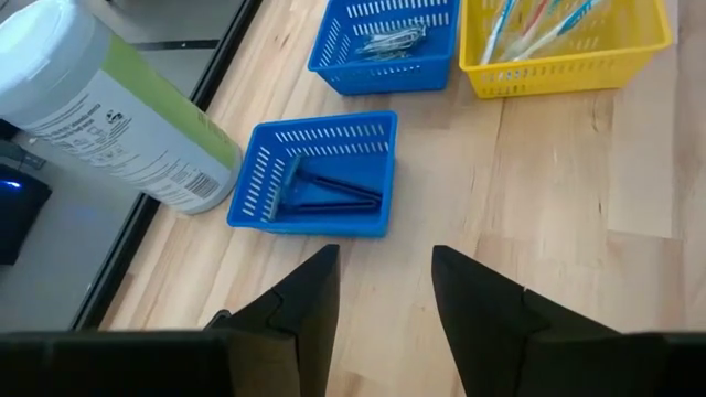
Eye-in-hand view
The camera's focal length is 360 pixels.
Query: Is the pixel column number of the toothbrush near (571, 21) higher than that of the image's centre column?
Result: Yes.
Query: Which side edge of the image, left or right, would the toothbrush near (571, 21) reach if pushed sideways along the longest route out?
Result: Left.
